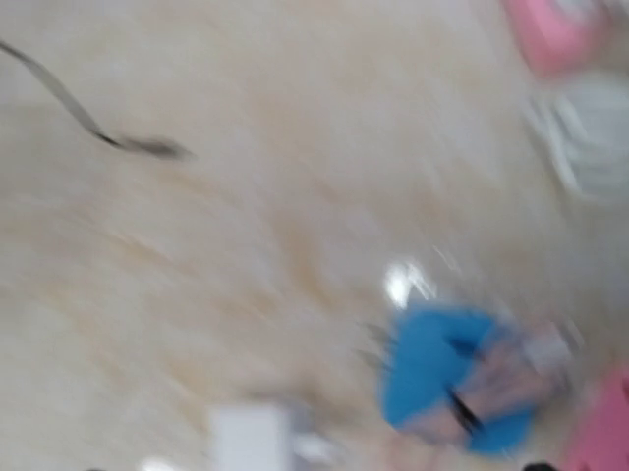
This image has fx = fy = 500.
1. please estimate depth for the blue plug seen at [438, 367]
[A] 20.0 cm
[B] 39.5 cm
A
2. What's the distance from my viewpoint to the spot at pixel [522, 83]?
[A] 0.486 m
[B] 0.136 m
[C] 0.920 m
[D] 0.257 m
D
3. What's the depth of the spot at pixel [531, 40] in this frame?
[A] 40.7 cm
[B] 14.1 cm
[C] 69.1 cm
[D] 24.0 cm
D
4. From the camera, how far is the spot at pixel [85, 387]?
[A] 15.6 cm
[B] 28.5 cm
B
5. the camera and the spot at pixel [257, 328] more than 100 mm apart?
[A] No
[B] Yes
B
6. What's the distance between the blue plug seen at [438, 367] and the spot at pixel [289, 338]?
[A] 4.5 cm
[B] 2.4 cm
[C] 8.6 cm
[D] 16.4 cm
C
